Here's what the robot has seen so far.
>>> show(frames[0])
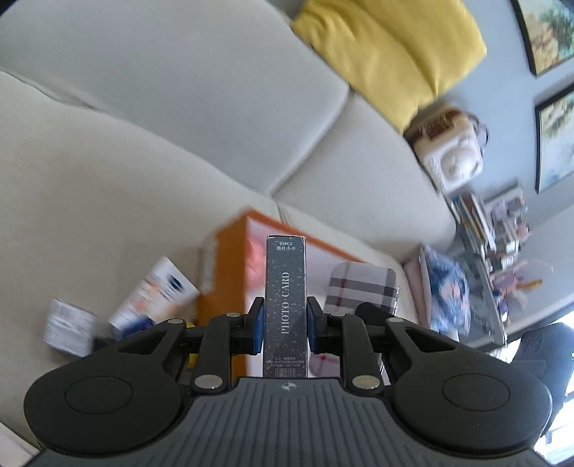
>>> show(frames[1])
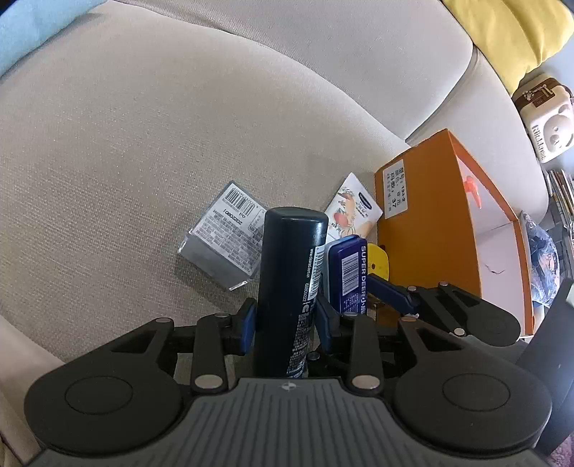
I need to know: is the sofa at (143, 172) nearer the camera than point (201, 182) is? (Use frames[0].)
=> yes
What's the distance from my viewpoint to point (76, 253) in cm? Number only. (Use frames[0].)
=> 20.7
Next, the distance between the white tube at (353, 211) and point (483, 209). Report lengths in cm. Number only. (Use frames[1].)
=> 27.9
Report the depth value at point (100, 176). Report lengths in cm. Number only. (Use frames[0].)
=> 26.0
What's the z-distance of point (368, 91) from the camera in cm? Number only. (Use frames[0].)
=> 49.0
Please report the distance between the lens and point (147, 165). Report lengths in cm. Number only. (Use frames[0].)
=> 32.4
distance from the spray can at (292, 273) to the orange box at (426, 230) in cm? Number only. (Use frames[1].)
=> 16.6
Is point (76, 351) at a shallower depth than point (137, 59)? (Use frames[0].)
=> yes
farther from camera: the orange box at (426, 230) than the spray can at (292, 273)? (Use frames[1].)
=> yes
